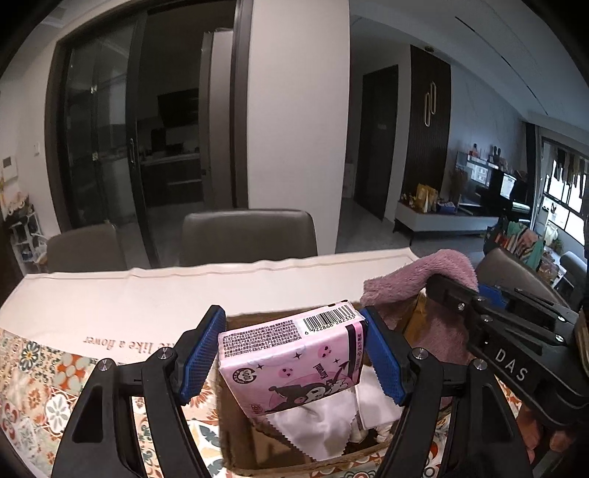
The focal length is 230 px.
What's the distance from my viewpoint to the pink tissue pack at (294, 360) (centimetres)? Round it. ~8 cm
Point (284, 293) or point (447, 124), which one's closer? point (284, 293)
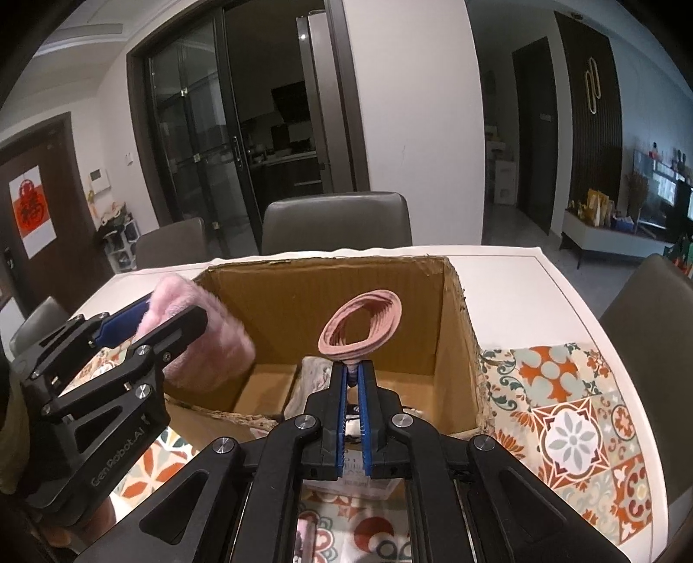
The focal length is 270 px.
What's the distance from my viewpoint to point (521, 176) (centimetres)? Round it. ~249 cm
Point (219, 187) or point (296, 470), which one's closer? point (296, 470)
